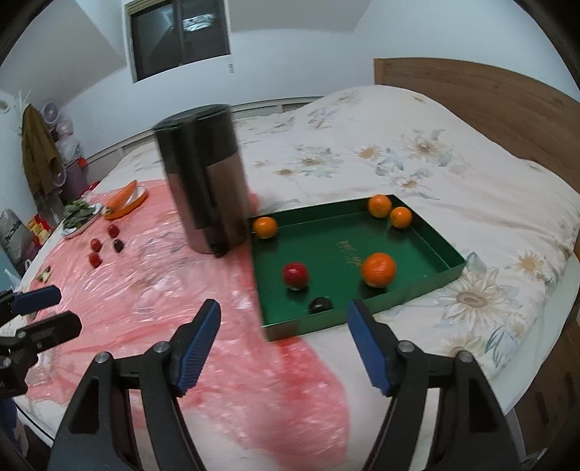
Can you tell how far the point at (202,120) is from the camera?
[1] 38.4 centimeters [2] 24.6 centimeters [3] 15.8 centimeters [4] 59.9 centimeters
2

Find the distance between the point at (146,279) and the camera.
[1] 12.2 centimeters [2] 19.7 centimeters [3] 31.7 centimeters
3

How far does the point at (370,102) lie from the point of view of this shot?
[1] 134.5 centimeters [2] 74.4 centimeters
2

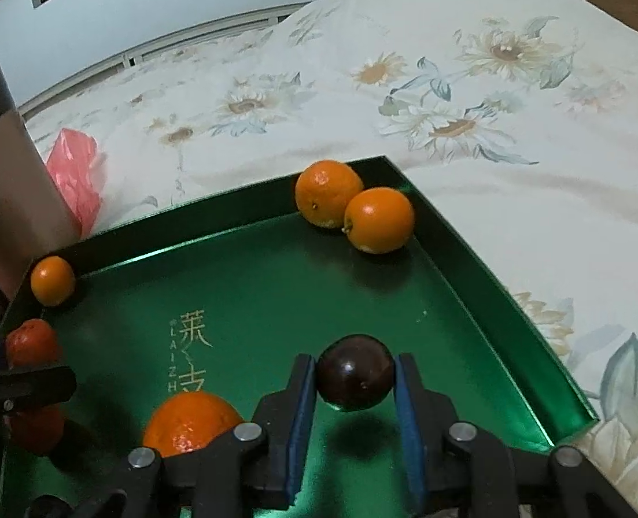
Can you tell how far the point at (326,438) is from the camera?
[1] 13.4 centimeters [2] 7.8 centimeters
1

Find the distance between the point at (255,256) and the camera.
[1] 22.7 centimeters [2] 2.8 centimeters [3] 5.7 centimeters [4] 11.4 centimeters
1

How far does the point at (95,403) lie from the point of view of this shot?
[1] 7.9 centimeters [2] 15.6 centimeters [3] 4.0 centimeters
2

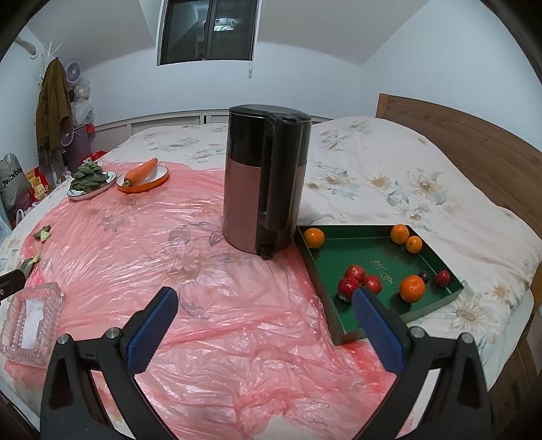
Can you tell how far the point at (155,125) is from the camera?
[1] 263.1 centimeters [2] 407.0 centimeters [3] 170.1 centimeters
3

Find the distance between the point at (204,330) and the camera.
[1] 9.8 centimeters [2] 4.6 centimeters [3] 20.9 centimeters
3

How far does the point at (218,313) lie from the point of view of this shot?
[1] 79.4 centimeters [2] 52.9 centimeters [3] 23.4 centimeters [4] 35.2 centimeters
3

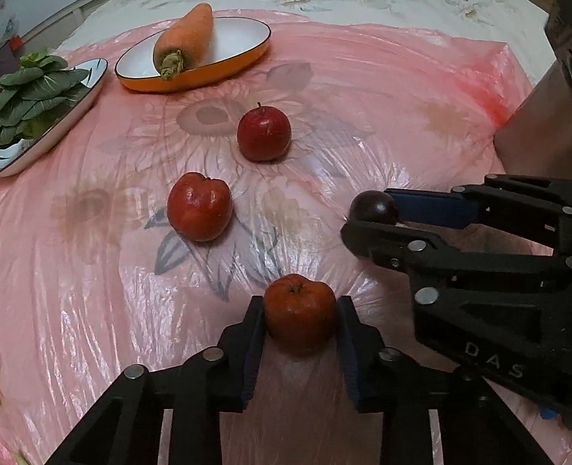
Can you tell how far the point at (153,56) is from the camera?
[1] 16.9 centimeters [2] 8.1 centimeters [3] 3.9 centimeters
1

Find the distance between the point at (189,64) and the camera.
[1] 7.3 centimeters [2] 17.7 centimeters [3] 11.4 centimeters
2

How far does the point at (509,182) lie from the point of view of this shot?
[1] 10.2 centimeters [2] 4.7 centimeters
1

